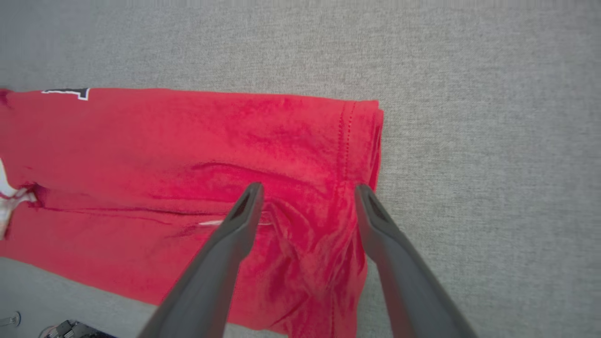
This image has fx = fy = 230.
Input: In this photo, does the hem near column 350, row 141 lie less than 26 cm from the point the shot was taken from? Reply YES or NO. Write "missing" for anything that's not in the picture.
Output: YES
